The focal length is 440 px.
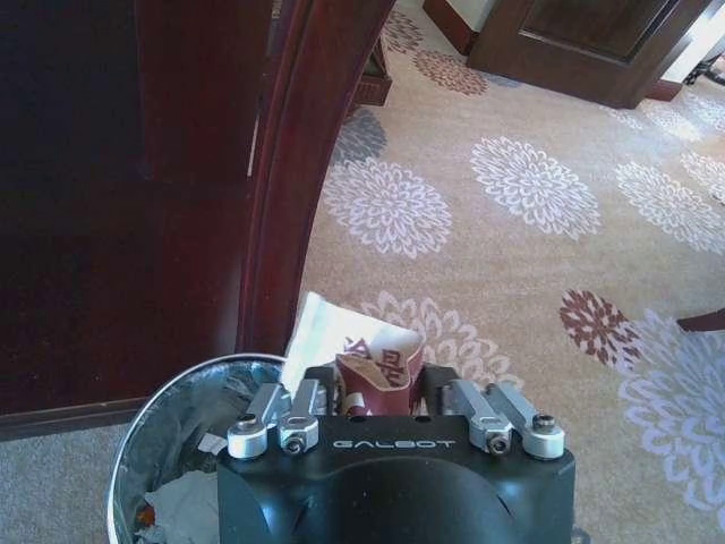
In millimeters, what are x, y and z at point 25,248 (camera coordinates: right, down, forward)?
(-486, -38, 643)

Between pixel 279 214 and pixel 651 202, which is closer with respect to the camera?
pixel 279 214

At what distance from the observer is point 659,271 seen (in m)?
1.253

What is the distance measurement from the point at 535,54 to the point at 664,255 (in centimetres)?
93.3

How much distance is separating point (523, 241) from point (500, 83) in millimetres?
898

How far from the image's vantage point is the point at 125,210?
0.730 m

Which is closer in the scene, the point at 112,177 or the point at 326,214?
the point at 112,177

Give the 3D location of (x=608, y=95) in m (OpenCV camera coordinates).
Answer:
(1.084, -0.774, 1.899)

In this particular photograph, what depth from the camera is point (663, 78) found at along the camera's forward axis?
6.829 feet

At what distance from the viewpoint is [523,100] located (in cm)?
169.2

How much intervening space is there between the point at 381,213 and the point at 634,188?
1034 millimetres

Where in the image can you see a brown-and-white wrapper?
[381, 371]

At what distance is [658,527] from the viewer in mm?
766

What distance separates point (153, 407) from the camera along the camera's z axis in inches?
15.75

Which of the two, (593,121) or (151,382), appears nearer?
(151,382)

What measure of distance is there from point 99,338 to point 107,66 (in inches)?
15.41

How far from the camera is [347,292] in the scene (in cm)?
87.3

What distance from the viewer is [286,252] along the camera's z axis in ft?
1.638
